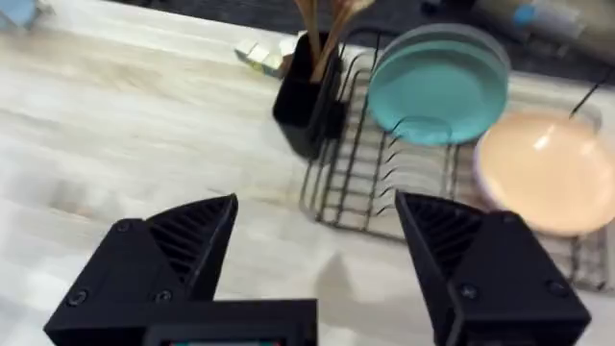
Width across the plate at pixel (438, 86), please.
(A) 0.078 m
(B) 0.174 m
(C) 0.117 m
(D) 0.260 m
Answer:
B
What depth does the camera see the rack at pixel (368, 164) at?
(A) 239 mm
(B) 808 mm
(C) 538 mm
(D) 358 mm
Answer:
C
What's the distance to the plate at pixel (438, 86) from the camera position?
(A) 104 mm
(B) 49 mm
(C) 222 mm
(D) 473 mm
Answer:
D
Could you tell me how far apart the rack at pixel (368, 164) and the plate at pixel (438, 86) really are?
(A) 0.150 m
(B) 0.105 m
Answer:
A
